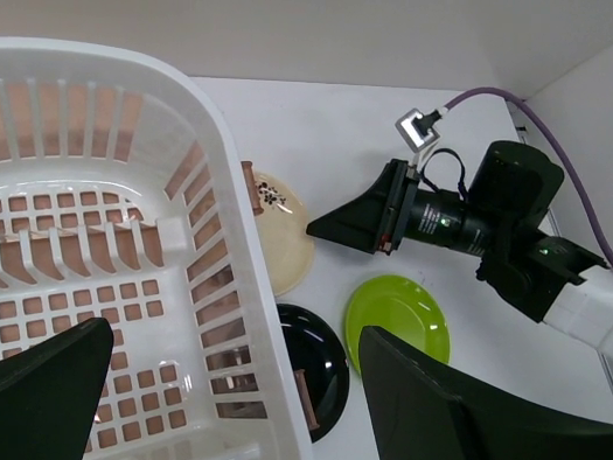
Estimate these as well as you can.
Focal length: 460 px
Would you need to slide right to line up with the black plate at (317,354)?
yes
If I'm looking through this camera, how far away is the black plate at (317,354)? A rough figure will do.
0.51 m
